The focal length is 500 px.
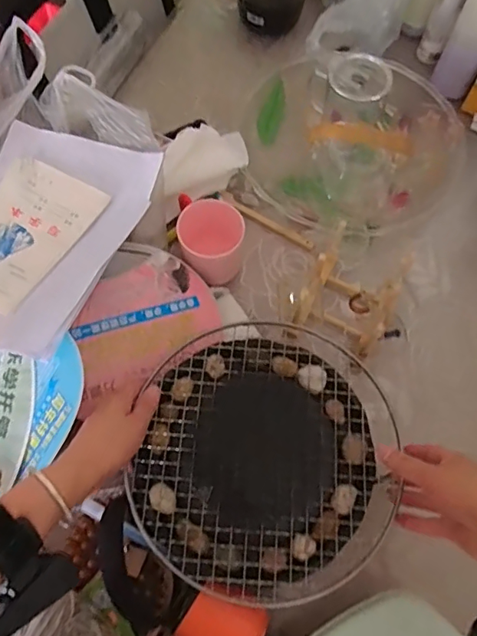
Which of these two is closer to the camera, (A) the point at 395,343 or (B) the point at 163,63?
(A) the point at 395,343

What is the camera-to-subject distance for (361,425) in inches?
20.08

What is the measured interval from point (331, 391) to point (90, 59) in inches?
25.90

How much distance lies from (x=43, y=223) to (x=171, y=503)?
35.3 centimetres

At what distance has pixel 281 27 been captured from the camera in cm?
89.4

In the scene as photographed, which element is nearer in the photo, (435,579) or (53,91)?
(435,579)

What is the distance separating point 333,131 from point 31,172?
38.6cm

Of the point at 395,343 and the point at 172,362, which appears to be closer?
the point at 172,362

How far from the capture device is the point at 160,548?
46.7cm

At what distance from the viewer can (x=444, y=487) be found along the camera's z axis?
412mm

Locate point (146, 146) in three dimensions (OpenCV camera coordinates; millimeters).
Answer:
(-115, -216, 628)

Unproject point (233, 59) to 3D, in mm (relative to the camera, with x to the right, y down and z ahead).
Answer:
(-9, -456, 878)

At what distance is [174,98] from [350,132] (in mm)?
337

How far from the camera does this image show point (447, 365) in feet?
2.11

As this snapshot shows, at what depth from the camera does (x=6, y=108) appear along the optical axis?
23.56 inches

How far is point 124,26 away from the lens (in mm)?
840

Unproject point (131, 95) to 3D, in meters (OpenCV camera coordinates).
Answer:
(-0.178, -0.370, 0.828)

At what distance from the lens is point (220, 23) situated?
2.988 ft

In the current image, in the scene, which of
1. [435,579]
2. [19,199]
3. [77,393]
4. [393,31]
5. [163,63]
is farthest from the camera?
[163,63]

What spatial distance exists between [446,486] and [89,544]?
1.111ft

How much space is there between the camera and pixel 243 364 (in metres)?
0.54

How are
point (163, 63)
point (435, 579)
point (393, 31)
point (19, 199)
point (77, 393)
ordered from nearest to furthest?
point (77, 393) → point (435, 579) → point (19, 199) → point (393, 31) → point (163, 63)

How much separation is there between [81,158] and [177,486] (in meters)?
0.41
